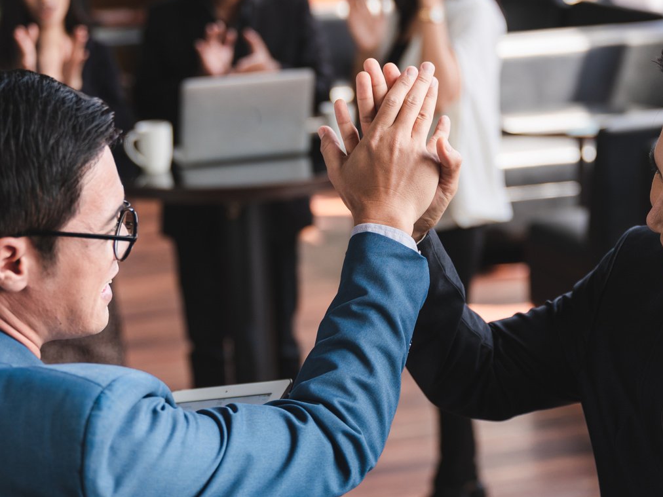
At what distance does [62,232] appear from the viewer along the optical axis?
109 centimetres

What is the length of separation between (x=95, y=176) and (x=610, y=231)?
308cm

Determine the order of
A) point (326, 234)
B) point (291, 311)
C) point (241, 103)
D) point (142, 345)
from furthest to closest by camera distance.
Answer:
point (326, 234) > point (142, 345) > point (291, 311) > point (241, 103)

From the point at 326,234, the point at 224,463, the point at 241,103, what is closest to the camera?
the point at 224,463

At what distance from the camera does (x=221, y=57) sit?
3192 millimetres

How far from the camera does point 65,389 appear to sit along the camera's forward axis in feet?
3.29

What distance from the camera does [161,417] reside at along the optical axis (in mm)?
1032

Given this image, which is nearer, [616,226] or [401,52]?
[401,52]

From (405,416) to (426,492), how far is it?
53cm

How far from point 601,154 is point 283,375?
127 centimetres

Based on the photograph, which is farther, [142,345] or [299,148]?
[142,345]

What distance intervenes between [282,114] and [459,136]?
0.43m

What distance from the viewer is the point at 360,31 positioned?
3.14 m

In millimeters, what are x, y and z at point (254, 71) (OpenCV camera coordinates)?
(-198, -457, 3172)

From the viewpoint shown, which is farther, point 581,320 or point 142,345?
point 142,345

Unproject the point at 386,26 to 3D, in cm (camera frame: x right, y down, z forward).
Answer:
(14, -58, 320)

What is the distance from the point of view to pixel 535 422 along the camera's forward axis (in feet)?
12.8

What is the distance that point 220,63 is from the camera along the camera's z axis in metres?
3.19

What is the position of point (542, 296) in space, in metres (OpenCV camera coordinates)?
(0.76, 0.18, 4.49)

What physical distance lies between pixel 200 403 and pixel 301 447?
0.64 feet

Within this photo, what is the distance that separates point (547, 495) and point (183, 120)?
1.45 metres

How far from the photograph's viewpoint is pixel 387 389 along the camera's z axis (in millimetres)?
1156

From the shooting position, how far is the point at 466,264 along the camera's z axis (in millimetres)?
3039
